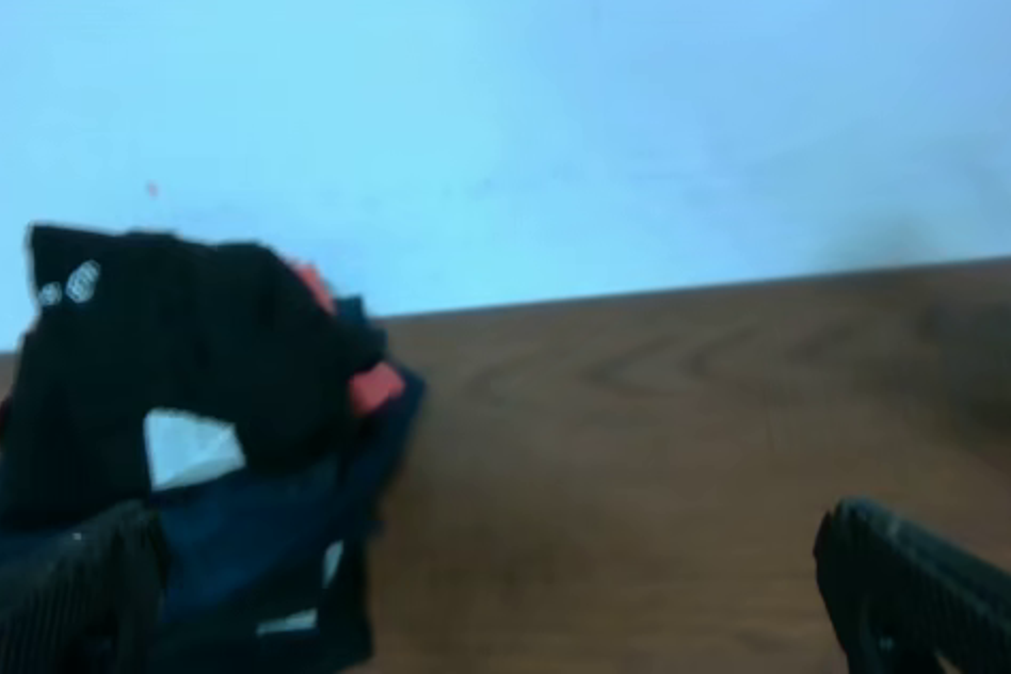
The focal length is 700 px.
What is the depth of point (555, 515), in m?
0.532
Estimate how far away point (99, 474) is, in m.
0.383
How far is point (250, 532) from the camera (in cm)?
42.7
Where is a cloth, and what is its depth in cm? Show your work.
Location: (184, 329)
Edges: (17, 375), (349, 398)
Span in pixels = √((349 - 17)² + (398 - 375)²) = 333 px
Actual span ≈ 20.3 cm
Distance from the camera = focal length × actual span / span in pixels = 700 × 20.3 / 333 = 42.7 cm
